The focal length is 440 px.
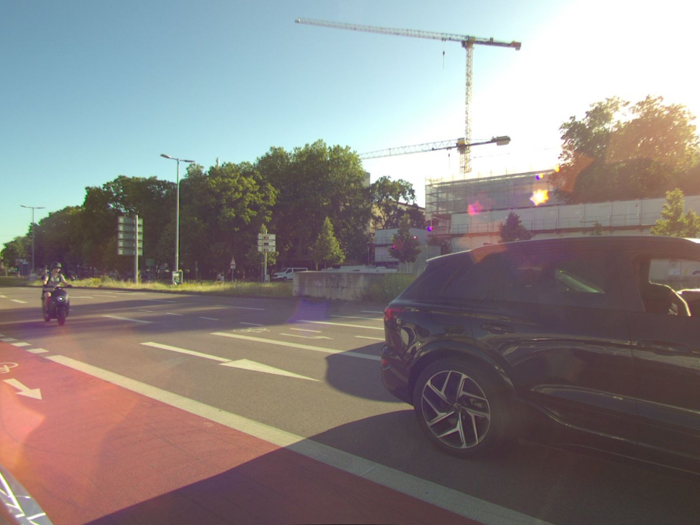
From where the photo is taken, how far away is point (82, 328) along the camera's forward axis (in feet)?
36.3

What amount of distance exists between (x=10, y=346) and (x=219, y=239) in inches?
2352

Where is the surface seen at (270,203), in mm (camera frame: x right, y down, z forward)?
(-11946, -8552, 65088)

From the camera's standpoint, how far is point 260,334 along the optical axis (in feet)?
31.7

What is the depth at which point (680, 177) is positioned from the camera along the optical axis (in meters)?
51.9

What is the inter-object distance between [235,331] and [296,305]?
659 cm

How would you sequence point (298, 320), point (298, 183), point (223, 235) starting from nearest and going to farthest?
1. point (298, 320)
2. point (223, 235)
3. point (298, 183)

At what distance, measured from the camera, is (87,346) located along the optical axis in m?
8.52

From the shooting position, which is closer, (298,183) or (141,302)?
(141,302)

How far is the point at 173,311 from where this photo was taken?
15.4m

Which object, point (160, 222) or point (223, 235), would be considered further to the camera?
point (160, 222)

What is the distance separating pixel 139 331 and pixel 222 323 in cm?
207

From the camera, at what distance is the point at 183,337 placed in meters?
9.44

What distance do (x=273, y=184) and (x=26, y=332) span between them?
6266cm

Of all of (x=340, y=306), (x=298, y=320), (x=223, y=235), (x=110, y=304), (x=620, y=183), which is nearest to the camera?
(x=298, y=320)

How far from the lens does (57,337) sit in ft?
31.1

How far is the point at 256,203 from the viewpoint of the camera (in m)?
66.6

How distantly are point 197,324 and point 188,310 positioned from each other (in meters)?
4.29

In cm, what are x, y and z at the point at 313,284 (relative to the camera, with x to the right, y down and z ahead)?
(-154, 89, 1809)

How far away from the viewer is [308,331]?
9.98 metres

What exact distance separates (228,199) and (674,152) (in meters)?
56.0

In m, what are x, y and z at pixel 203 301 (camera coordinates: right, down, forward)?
(-6.73, 1.71, 19.94)

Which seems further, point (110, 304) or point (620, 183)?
point (620, 183)
